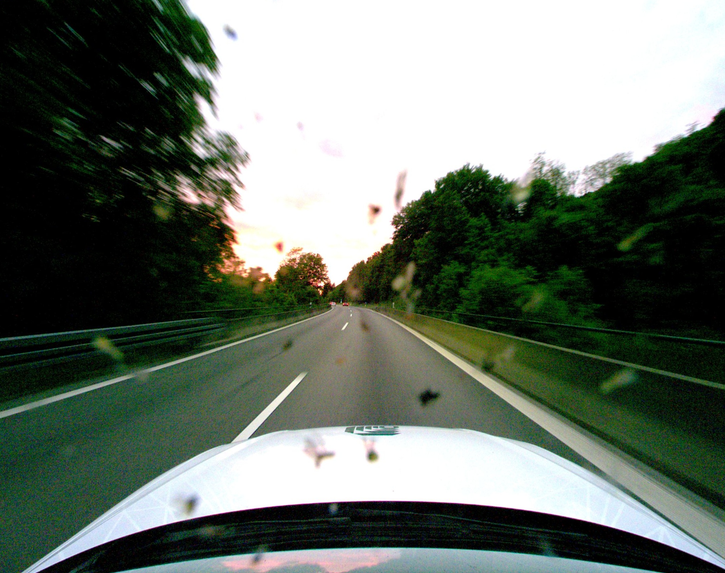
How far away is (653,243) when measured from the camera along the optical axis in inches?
1463

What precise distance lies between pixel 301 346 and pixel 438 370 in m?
5.78

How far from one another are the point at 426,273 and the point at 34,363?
44.1 meters

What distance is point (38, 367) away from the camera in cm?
583

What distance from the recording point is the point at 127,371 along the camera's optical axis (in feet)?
25.4

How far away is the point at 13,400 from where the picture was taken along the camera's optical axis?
536 cm

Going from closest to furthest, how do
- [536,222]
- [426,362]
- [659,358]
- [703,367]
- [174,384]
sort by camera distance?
[174,384] → [426,362] → [703,367] → [659,358] → [536,222]

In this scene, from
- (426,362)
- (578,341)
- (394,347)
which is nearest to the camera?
(426,362)

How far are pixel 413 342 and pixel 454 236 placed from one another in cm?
3586

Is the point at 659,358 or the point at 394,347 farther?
the point at 659,358

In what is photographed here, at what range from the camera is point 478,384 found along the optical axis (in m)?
5.96

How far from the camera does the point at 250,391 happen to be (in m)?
5.79

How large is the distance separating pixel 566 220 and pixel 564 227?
5.40 feet

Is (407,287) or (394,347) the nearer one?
(394,347)

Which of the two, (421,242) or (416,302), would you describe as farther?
(416,302)

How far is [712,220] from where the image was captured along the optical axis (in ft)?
111

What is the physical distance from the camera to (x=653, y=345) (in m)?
29.3

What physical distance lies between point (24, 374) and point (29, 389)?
419 millimetres

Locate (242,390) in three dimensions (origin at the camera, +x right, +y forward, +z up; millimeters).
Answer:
(-2139, 5828, -1825)

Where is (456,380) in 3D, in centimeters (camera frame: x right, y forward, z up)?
(184, 637, -182)

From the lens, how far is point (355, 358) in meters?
9.07

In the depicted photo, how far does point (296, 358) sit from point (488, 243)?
3564 cm

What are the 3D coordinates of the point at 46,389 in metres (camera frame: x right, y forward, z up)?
(-5.71, 5.98, -1.84)
